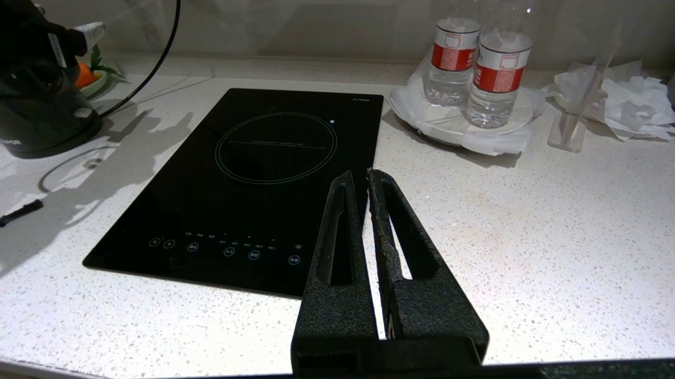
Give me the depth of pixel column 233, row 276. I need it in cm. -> 36.7 centimeters
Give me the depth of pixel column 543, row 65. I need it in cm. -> 61.9 centimeters
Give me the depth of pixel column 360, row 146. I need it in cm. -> 52.9 centimeters
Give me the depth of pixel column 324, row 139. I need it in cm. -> 54.3 centimeters
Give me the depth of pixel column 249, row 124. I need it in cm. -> 58.4 centimeters
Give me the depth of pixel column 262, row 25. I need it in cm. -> 65.9 centimeters
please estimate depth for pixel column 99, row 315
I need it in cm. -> 34.4 centimeters
